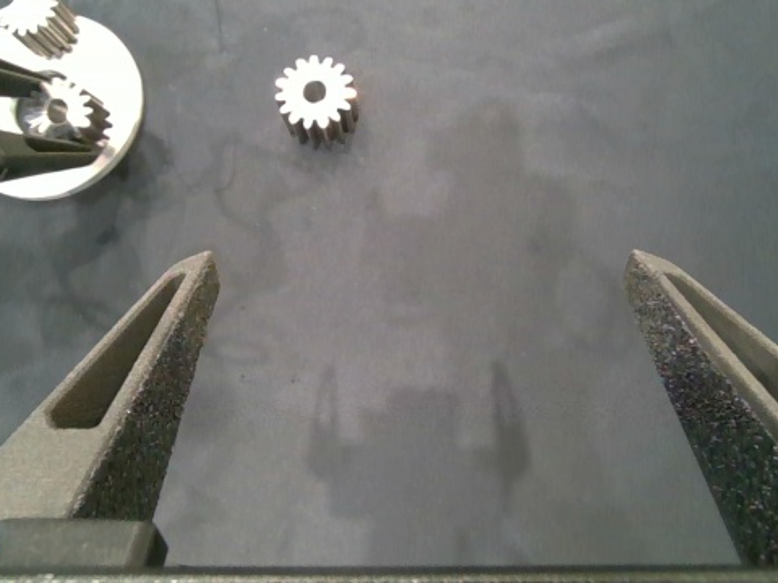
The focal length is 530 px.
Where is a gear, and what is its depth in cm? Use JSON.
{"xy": [316, 96], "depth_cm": 33.5}
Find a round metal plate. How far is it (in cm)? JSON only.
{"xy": [99, 67], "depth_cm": 37.0}
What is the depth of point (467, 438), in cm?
31.7
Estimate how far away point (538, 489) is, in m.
0.310
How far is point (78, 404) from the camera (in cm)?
8.3
